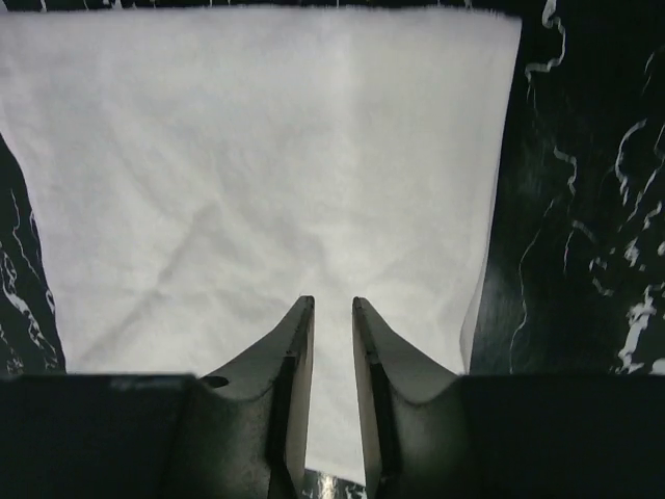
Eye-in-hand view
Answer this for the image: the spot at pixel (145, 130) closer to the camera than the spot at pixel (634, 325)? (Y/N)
N.
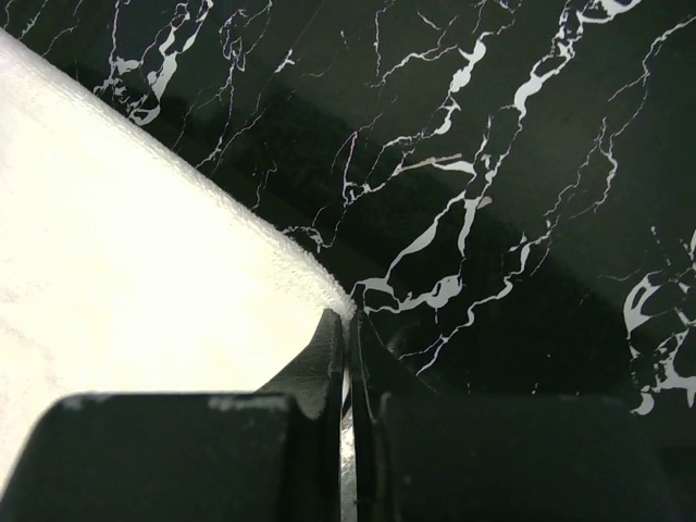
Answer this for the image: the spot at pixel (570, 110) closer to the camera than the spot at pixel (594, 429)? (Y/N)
N.
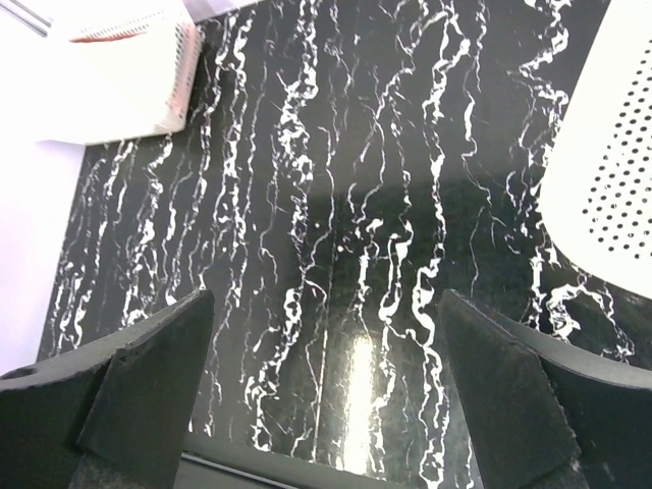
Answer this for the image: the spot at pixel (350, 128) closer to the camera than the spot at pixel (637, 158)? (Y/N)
N.
